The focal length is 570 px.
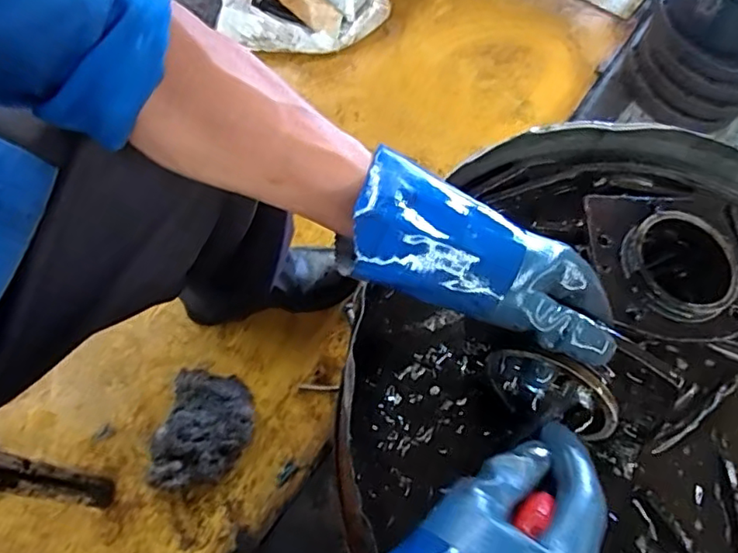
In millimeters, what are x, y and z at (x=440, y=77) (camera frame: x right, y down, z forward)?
(154, -431, 1211)

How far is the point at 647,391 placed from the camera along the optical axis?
52.5cm

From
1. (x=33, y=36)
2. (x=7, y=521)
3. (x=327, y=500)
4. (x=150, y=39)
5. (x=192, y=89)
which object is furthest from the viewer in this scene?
(x=7, y=521)

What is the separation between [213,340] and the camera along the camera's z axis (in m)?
0.907

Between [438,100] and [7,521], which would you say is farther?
[438,100]

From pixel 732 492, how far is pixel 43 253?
602 mm

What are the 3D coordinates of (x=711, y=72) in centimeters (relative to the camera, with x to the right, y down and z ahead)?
(63.3, -37.8, 102.9)

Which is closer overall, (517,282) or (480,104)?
(517,282)

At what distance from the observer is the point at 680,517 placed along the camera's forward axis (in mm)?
481

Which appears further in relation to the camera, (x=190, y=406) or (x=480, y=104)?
(x=480, y=104)

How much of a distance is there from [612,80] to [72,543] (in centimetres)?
126.7

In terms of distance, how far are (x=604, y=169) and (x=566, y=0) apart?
3.134ft

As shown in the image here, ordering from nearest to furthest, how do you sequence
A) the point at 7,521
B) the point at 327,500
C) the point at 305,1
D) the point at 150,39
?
1. the point at 150,39
2. the point at 327,500
3. the point at 7,521
4. the point at 305,1

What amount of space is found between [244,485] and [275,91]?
24.16 inches

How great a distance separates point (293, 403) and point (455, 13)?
959mm

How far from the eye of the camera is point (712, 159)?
621 millimetres

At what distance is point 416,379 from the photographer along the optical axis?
51.9 cm

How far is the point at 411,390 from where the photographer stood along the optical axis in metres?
0.513

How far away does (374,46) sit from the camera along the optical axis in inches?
48.43

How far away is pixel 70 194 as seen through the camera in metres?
0.426

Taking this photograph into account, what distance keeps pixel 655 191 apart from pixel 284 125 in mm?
422

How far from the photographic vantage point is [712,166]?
626 millimetres

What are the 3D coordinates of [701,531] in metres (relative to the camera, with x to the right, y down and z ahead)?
(0.274, 0.209, 0.477)
